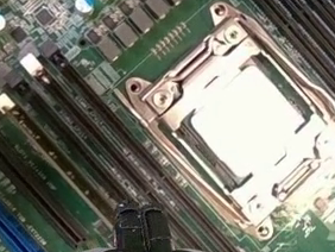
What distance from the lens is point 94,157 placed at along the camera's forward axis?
220 mm

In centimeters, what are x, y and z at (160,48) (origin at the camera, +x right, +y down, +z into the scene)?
(-0.3, -3.8, 22.6)

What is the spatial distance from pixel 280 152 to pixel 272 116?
18 millimetres

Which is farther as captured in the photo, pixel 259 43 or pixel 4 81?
pixel 259 43

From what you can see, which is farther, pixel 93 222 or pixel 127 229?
pixel 93 222

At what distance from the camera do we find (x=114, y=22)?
22.1 cm

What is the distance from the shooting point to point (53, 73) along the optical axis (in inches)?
8.51

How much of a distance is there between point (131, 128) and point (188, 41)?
5.1 centimetres

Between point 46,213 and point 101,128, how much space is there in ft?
0.15

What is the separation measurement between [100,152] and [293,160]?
9.3 centimetres

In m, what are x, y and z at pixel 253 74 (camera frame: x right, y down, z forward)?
(0.040, -0.025, 0.229)

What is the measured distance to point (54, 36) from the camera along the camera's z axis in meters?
0.22

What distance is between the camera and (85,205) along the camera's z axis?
0.22 metres

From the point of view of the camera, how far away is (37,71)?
20.1 centimetres

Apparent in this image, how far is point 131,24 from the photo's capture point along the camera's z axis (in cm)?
22.2

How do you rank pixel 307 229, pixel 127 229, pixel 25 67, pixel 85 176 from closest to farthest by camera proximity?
pixel 127 229 < pixel 25 67 < pixel 85 176 < pixel 307 229

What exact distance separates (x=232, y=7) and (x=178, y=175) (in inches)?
3.37

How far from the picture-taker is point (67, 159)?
0.22 m

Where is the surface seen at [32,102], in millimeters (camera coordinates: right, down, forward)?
(-62, -11, 211)

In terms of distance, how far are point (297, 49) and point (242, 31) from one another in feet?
0.10

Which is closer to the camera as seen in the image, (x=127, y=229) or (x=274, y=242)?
(x=127, y=229)

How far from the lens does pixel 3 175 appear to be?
21.4 cm

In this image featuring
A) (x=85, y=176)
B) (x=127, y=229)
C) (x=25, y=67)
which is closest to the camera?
(x=127, y=229)
